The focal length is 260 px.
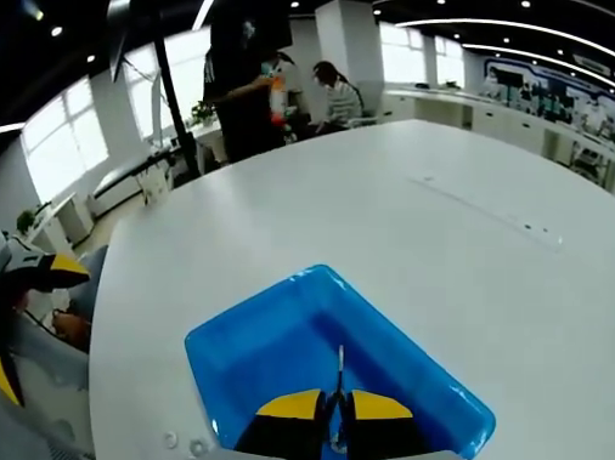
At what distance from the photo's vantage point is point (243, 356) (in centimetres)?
18.4

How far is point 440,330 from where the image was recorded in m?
0.18

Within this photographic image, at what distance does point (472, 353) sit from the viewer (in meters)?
0.15

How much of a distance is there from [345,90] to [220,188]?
1753 millimetres

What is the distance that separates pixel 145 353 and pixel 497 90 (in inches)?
240.62

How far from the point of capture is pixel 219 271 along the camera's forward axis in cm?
30.0

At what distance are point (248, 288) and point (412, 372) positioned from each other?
190 millimetres

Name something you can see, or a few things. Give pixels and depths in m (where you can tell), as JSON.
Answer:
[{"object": "blue container", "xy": [259, 334], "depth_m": 0.187}, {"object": "tweezers", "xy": [339, 369]}]

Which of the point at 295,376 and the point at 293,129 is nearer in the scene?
the point at 295,376

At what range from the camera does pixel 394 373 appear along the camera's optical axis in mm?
142

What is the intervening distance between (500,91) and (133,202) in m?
7.01

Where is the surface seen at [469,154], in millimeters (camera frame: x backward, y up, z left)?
(-549, 212, -408)

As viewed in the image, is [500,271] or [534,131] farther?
[534,131]

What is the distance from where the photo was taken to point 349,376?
16.2 centimetres

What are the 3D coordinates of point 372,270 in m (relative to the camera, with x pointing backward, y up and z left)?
(-0.258, -0.041, -0.067)

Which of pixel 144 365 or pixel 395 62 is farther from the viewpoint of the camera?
pixel 395 62

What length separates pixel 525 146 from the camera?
64.13 inches

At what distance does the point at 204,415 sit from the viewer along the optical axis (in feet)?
0.49
